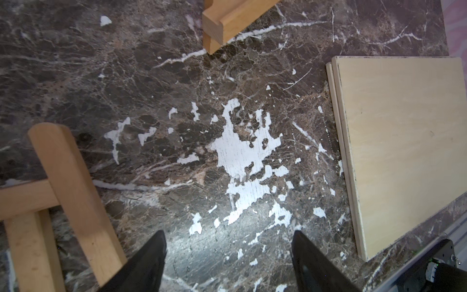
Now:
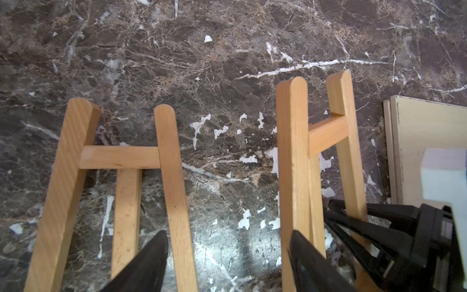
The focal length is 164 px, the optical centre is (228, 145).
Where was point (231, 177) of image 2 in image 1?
[171, 183]
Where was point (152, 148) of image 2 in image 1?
[41, 183]
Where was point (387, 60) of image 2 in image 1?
[326, 19]
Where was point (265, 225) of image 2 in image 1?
[219, 223]
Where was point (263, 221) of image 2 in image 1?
[217, 219]
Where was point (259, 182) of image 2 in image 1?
[205, 180]
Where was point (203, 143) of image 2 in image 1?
[127, 153]
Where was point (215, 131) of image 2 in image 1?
[140, 136]
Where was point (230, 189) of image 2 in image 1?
[172, 197]
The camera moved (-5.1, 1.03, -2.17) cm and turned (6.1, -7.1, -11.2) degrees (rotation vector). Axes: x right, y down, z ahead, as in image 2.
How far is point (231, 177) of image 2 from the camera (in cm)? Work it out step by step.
In image 1: (171, 183)
Lens distortion: small
Corrected for the turn = (171, 183) rotated by (-6.1, 7.1, 11.2) degrees = (184, 190)
Disparity in x = 184 − 231 = -47 px
Pixels from centre = 184 − 228 = -44 px
Depth = (focal length × move right − pixels from centre × move ahead) ÷ disparity = (164 × (-5.1) − (-44) × (-2.17)) ÷ (-47) = (-836.4 − 95.48) ÷ (-47) = -931.88 ÷ (-47) = 19.8 cm
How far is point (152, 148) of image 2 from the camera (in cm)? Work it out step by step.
In image 1: (41, 183)
Lens distortion: small
Corrected for the turn = (41, 183) rotated by (-6.1, 7.1, 11.2) degrees = (75, 164)
Disparity in x = 75 − 152 = -77 px
Pixels from centre = 75 − 228 = -153 px
Depth = (focal length × move right − pixels from centre × move ahead) ÷ disparity = (164 × (-5.1) − (-153) × (-2.17)) ÷ (-77) = (-836.4 − 332.01) ÷ (-77) = -1168.41 ÷ (-77) = 15.2 cm
